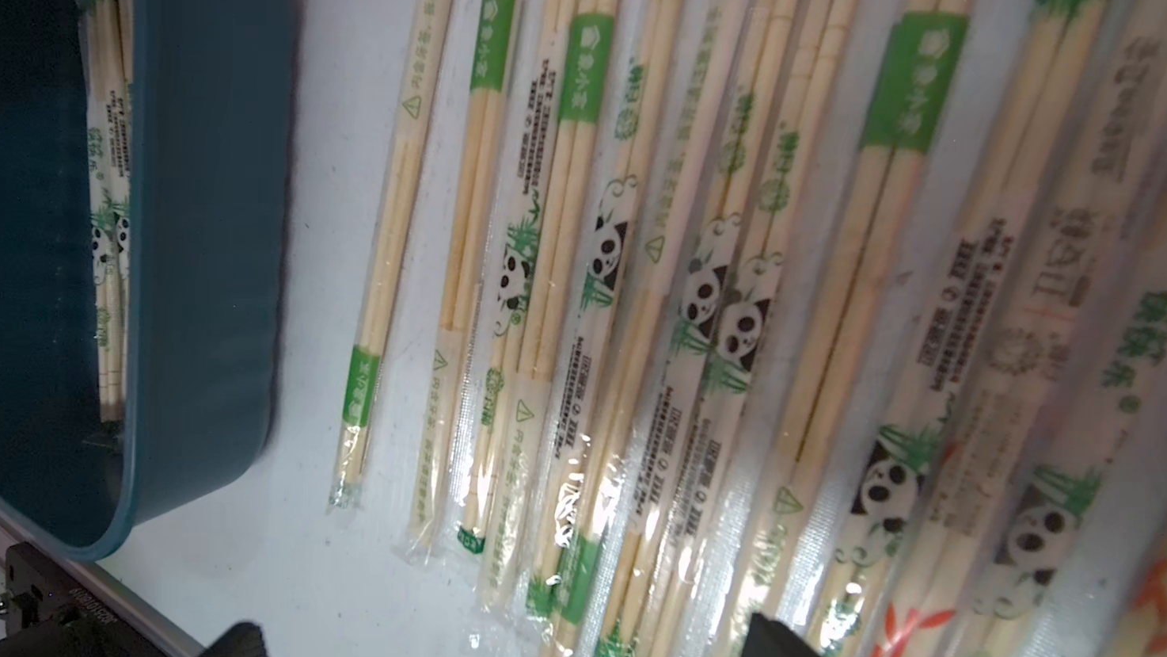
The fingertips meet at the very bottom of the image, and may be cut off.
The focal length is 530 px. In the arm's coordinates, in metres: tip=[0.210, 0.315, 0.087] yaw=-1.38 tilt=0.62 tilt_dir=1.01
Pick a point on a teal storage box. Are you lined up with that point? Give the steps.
Teal storage box: pixel (217, 6)
Where the gripper would land if it went straight down: (632, 519)
Error right in the image ~ -0.126 m
Error up in the image ~ 0.149 m
Image right, in the arm's axes = (cos(yaw), sin(yaw)) = (cos(-1.38), sin(-1.38)) = (0.190, -0.982)
Image up, in the arm's axes = (-sin(yaw), cos(yaw)) = (0.982, 0.190)
Move = error right * image right + error up * image up = -0.126 * (0.190, -0.982) + 0.149 * (0.982, 0.190) = (0.122, 0.152) m
New position = tip + move = (0.210, 0.315) + (0.122, 0.152) = (0.332, 0.467) m
Length of the move = sqrt(0.122**2 + 0.152**2) = 0.195 m
Lined up (within 0.02 m)? 0.195 >= 0.02, so no
